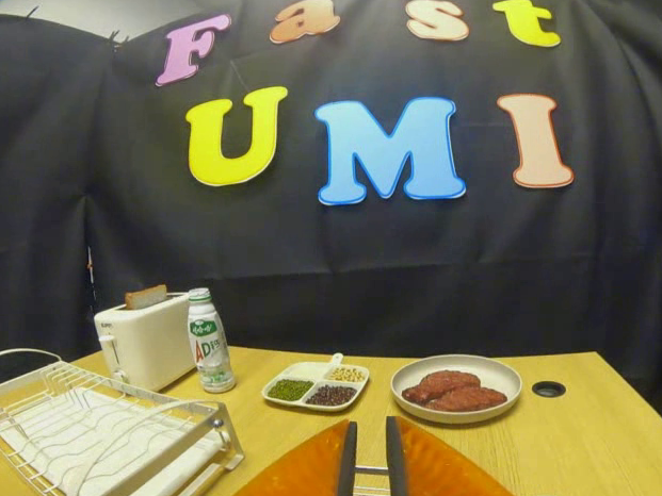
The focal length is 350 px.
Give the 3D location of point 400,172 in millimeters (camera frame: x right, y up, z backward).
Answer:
(159, 207, -800)

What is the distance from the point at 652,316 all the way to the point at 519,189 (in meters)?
0.524

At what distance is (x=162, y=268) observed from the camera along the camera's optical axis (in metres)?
0.923

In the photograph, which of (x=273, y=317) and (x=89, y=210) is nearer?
(x=273, y=317)

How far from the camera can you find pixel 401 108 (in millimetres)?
796

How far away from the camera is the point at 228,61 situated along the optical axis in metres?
0.889

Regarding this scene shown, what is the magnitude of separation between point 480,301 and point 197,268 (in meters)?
0.733

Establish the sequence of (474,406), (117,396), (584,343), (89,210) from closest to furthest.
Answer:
(474,406), (117,396), (584,343), (89,210)

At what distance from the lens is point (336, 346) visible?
2.735ft

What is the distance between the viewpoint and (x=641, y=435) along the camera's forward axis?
0.238 metres

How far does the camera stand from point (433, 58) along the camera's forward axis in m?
0.779

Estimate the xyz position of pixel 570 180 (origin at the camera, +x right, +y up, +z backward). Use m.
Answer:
(0.582, 0.214, -0.707)

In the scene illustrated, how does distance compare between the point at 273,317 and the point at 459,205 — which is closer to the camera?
the point at 459,205

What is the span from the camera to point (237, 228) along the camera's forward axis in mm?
877

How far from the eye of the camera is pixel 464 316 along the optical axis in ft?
2.535

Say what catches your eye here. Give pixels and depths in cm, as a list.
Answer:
- wooden table [601,463]: 22.1 cm

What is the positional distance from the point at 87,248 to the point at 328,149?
2.888 feet

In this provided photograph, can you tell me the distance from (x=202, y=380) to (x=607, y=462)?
61.8 centimetres
